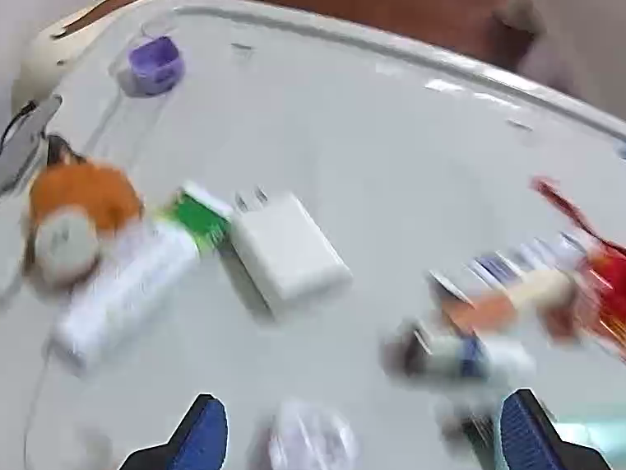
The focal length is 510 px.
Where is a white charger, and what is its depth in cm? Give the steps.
Location: (289, 254)
Opposite edges: (246, 274), (320, 228)
Size in pixels = sqrt((320 - 246)^2 + (274 - 228)^2) = 87 px
Physical size ≈ 4.1 cm
Distance from the camera = focal length * physical size / size in pixels = 510 * 4.1 / 87 = 24.0 cm
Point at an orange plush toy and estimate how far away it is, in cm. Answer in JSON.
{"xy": [76, 213], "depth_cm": 18.9}
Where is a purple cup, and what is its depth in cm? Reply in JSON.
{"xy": [150, 65], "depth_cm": 27.6}
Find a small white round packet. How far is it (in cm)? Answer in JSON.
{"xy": [310, 456], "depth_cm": 18.6}
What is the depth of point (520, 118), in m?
0.383
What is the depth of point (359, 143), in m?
0.313
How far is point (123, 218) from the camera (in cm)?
20.7
